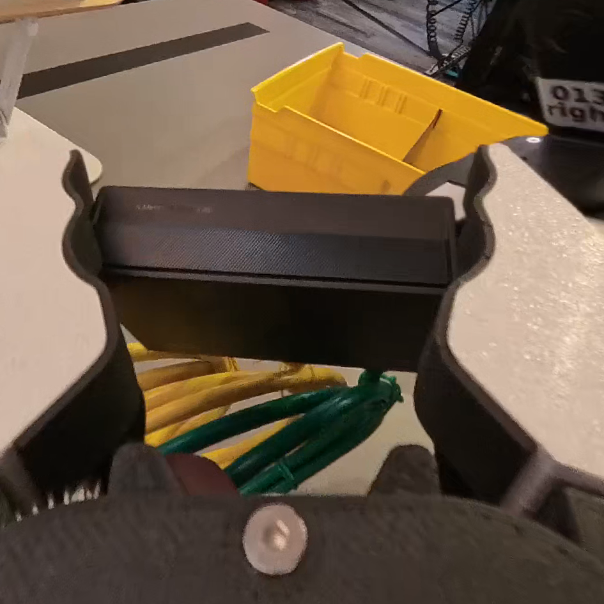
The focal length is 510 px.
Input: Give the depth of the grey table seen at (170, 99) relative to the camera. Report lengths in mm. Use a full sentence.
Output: The picture puts the grey table seen at (170, 99) at a depth of 580 mm.
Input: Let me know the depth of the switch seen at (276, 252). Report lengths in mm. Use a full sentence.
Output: As far as I can tell, the switch seen at (276, 252) is 114 mm from the camera.
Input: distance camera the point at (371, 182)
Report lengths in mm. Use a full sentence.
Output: The point at (371, 182) lies at roughly 433 mm from the camera.
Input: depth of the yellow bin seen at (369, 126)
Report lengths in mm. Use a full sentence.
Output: The camera is separated from the yellow bin seen at (369, 126) by 600 mm.
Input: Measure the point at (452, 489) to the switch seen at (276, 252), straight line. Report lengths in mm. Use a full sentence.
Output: The straight-line distance between the point at (452, 489) and the switch seen at (276, 252) is 185 mm.
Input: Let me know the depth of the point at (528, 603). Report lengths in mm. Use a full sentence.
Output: From the viewpoint of this photo, the point at (528, 603) is 53 mm away.
